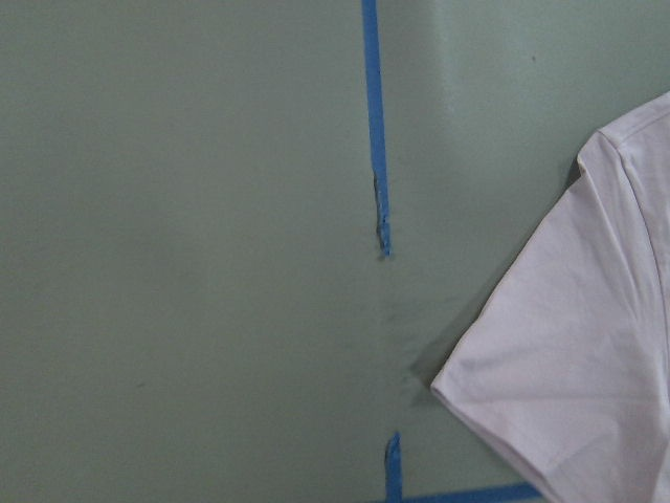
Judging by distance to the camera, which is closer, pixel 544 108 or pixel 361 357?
pixel 361 357

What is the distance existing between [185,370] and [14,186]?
0.143m

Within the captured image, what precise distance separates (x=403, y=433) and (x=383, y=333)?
6.1cm

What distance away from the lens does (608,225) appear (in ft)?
1.118

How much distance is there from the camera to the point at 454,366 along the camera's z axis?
30.3cm

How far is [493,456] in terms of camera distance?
0.995 feet

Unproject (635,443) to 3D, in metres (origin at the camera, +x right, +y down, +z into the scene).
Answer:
(0.199, 0.125, 0.321)

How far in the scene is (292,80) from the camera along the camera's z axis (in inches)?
12.36

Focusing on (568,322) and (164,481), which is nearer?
(164,481)

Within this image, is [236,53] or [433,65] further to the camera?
[433,65]

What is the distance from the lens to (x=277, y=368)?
0.943ft

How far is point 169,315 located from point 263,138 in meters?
0.122

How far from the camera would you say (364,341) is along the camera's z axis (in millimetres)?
299

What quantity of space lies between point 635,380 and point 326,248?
22.8 centimetres

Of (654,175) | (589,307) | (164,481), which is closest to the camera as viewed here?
(164,481)

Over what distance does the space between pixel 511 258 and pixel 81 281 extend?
266 millimetres

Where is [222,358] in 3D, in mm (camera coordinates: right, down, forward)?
(-66, 61, 282)

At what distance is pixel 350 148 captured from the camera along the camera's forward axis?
315mm

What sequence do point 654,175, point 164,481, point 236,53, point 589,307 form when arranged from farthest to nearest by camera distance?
point 654,175 → point 589,307 → point 236,53 → point 164,481

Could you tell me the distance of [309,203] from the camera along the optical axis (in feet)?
1.000

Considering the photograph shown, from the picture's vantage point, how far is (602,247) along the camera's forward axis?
338mm

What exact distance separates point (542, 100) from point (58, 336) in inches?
13.65

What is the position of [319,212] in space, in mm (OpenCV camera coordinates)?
(-10, -26, 305)
